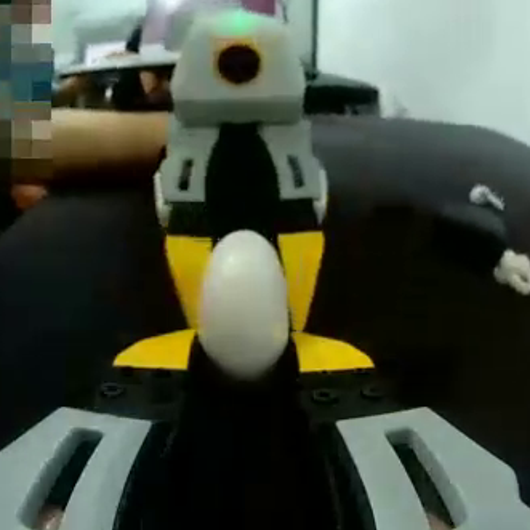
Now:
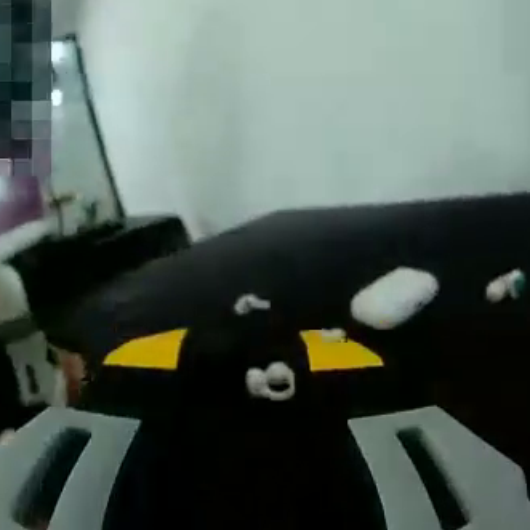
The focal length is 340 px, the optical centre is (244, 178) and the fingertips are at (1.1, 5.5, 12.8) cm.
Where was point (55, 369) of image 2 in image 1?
[319, 166]
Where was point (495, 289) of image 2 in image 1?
out of view
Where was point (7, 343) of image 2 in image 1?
[262, 127]
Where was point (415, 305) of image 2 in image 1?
out of view
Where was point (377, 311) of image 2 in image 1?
out of view
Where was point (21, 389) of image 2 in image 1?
[281, 180]
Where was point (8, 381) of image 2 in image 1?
[262, 170]
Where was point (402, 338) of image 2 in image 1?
out of view
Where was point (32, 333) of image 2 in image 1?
[297, 122]
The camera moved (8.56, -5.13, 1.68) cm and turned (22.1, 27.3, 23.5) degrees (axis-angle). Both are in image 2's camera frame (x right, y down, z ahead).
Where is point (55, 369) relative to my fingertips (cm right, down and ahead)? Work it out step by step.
Match in image 1: (319, 166)
Lens distortion: too large to triangulate
Depth ≈ 16.3 cm
Right of the camera ≈ -11.9 cm
Down from the camera ≈ 11.9 cm
From the fingertips = (right, down, depth) - fingertips = (-11.9, 11.9, 16.3) - (1.1, 5.5, 12.8) = (-13.0, 6.4, 3.5) cm
If I closed now, would that point be between the fingertips? no
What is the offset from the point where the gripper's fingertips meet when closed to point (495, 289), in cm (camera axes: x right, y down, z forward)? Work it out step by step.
Match in image 1: out of view, so can't triangulate
Depth ≈ 16.1 cm
Right of the camera ≈ 15.7 cm
Down from the camera ≈ 6.9 cm
From the fingertips = (right, down, depth) - fingertips = (15.7, 6.9, 16.1) - (1.1, 5.5, 12.8) = (14.6, 1.4, 3.3) cm
If I closed now, would that point be between the fingertips? no
